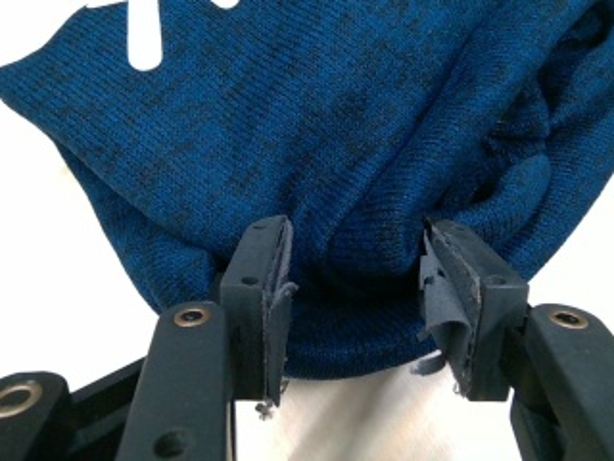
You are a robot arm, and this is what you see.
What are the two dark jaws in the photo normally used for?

Gripping and holding things

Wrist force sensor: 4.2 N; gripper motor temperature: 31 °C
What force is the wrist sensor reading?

The wrist force sensor reads 4.2 N.

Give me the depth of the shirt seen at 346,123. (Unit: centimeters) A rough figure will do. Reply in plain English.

About 13 cm.

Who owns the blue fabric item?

Can't tell from the photo

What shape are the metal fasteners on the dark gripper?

Round

